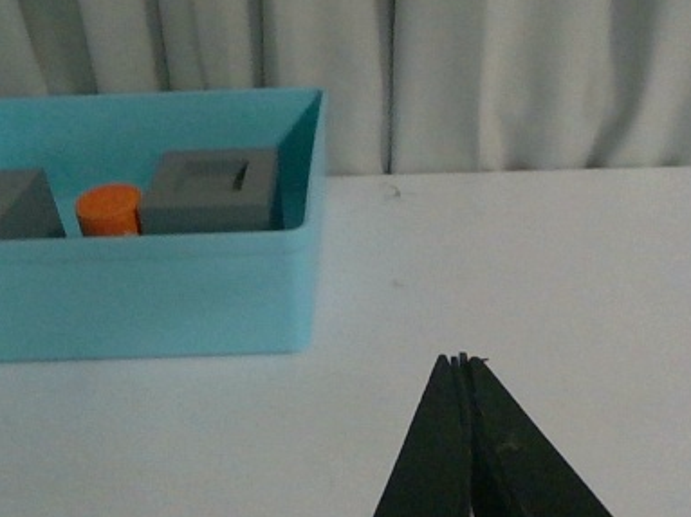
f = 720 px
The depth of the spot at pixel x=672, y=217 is 0.612 m.
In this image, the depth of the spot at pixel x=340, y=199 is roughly 0.662 m.
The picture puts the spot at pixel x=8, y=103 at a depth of 0.630 m.
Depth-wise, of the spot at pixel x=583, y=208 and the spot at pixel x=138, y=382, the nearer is the spot at pixel x=138, y=382.
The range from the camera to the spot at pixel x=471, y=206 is 0.641 m.
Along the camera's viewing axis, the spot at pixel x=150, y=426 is 0.451 m out.
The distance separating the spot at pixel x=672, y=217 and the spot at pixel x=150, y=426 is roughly 0.455 m.
